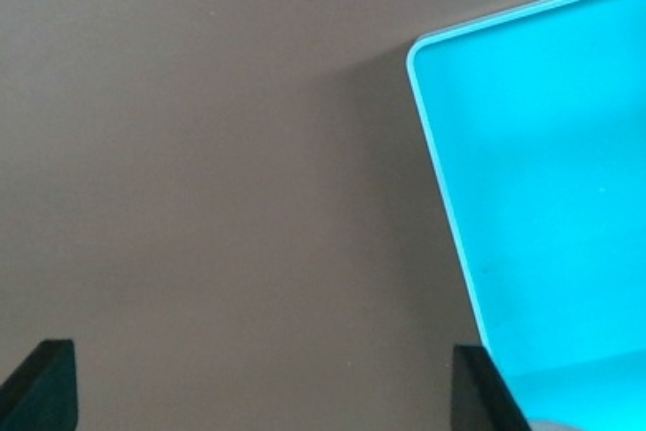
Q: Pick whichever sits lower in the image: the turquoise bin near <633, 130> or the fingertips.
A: the fingertips
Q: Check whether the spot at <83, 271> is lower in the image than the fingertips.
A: no
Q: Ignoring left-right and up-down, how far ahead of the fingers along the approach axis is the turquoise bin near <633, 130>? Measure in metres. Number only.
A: 0.320
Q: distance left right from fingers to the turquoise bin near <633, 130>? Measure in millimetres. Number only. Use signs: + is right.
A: 256
